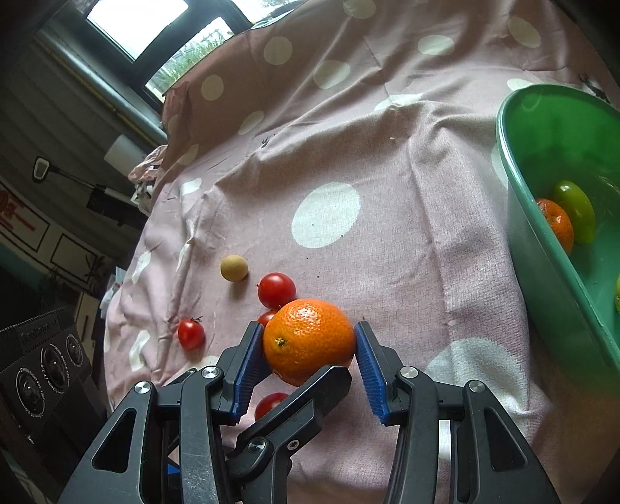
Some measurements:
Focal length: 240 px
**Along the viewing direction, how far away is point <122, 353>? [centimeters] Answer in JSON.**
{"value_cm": 29.0}

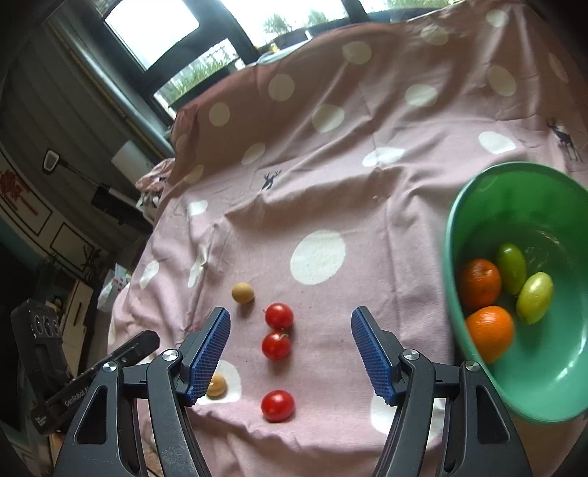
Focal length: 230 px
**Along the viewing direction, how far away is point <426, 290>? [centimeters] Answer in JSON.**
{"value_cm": 15.4}

